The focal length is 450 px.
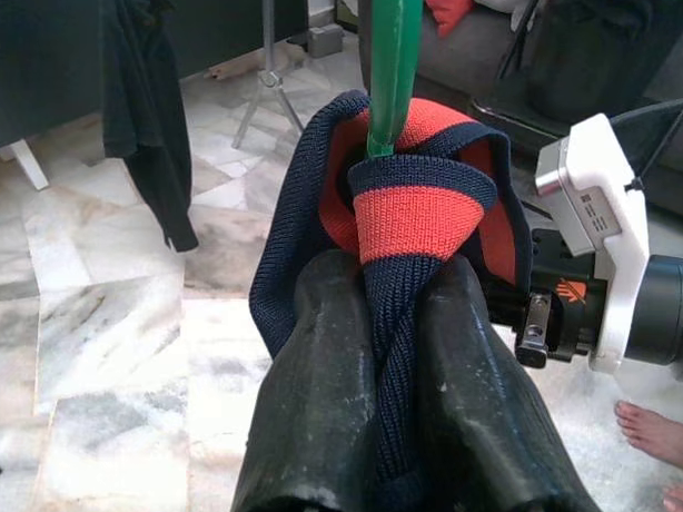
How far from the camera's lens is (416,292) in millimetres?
74

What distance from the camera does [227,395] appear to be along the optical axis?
3.022ft

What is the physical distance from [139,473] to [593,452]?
858mm

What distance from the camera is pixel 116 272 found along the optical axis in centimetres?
115.5

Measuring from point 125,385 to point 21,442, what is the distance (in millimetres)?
197

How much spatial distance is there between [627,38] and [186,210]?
3.276 ft

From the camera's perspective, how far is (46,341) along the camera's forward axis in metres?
1.010

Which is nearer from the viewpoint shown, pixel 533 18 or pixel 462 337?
pixel 462 337

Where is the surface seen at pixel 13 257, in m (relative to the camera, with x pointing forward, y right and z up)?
(1.190, -0.871, -0.004)

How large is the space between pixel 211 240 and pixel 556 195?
1.155 meters

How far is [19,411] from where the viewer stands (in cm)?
89.6

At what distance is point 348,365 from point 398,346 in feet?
0.039

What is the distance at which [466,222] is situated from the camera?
0.079 meters

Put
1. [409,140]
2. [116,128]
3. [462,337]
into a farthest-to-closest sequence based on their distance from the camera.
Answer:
[116,128]
[409,140]
[462,337]

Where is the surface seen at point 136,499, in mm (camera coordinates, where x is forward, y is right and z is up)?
(787, -363, -430)

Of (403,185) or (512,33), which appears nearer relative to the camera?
(403,185)

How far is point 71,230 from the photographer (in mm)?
1263

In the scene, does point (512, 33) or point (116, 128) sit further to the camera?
point (512, 33)

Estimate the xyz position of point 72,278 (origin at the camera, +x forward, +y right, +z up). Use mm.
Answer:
(1139, -684, -58)

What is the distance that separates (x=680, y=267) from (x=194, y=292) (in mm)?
1055

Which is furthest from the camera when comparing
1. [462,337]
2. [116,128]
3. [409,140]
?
[116,128]

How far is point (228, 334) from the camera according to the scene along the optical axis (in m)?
1.025

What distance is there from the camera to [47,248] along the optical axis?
121.3 cm
